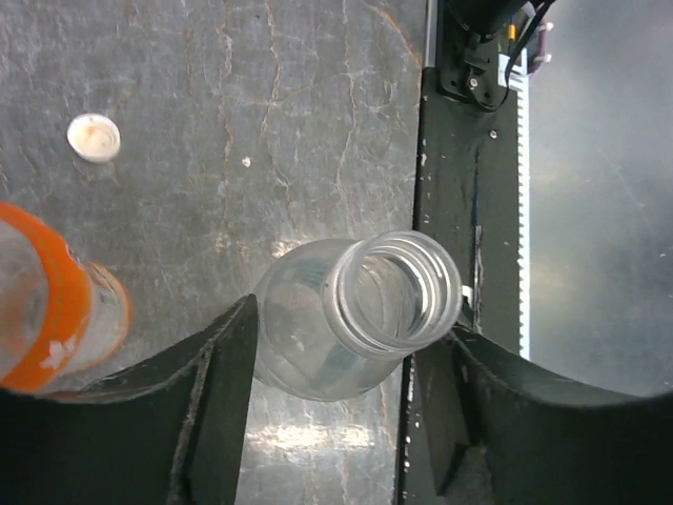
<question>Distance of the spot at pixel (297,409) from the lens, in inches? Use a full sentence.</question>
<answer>The z-distance from the camera to the spot at pixel (297,409) is 12 in.</answer>
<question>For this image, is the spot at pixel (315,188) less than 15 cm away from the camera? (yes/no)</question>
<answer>No.</answer>
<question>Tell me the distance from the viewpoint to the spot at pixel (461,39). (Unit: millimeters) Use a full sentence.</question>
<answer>The spot at pixel (461,39) has a depth from the camera of 412 mm.</answer>
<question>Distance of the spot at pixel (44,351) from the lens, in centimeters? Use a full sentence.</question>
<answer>The distance between the lens and the spot at pixel (44,351) is 12 cm.</answer>
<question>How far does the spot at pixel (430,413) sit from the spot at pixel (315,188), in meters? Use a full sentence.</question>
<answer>From the spot at pixel (315,188) to the spot at pixel (430,413) it is 0.25 m.</answer>
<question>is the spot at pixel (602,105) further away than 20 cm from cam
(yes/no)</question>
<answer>Yes.</answer>
